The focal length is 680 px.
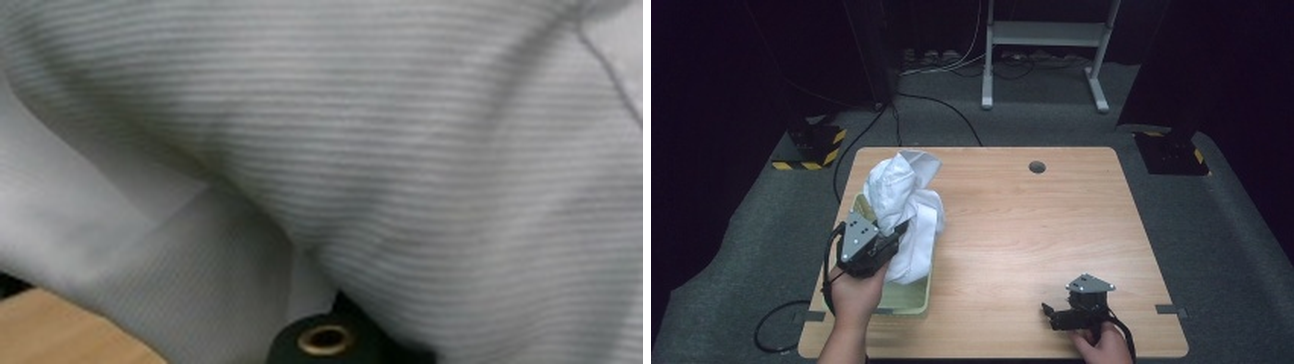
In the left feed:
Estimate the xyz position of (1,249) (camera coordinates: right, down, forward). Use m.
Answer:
(-0.046, 0.010, 0.110)

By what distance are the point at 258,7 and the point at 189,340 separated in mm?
53

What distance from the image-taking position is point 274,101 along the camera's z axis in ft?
0.228

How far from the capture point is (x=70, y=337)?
46.7 centimetres

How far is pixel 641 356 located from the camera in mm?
63

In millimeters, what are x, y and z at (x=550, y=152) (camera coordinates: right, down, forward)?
(23, -3, 66)

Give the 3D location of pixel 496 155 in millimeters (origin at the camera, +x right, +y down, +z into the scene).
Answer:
(17, -3, 66)

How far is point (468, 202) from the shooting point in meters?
0.066

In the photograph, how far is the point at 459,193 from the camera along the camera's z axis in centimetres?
6.6

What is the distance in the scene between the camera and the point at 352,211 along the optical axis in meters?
0.069

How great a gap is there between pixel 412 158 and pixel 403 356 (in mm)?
23

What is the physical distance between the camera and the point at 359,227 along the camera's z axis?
2.74 inches

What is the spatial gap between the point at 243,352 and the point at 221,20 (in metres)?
0.050

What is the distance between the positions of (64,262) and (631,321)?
0.080 metres

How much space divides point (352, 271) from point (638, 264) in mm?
30

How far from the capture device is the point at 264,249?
0.326 ft

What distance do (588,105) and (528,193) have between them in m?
0.011

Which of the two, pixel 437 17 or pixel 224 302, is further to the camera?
pixel 224 302

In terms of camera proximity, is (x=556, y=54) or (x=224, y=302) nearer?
(x=556, y=54)

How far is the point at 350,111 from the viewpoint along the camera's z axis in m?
0.067
